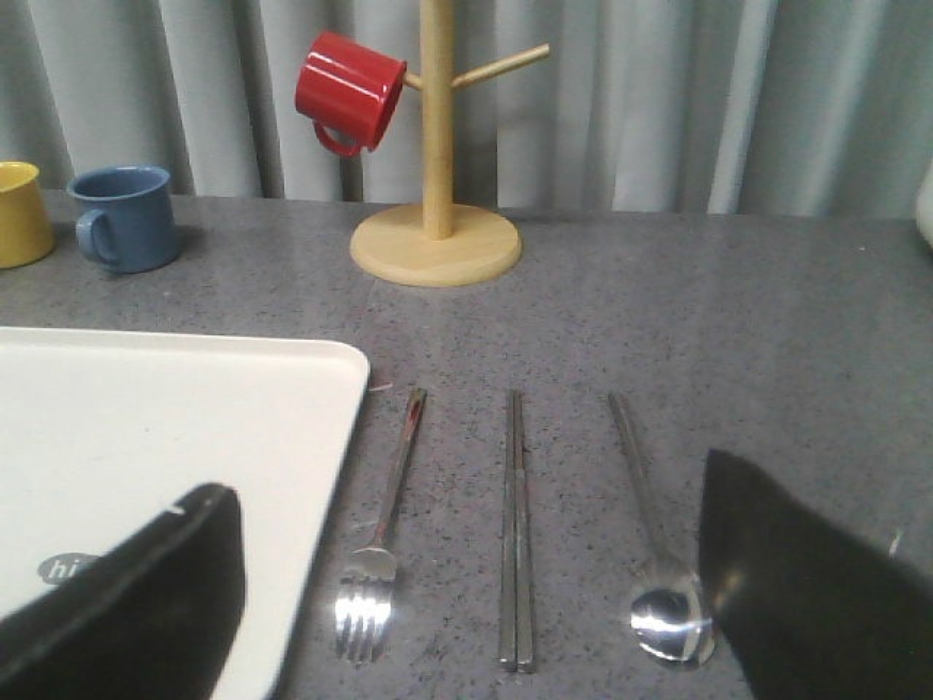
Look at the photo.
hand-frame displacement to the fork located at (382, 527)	Left by 4 centimeters, down by 15 centimeters, forward by 20 centimeters
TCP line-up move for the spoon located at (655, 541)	Right by 9 centimeters, down by 15 centimeters
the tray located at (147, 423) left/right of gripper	Left
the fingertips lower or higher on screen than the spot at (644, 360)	Lower
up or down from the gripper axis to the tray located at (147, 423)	Down
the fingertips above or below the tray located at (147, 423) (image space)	Below
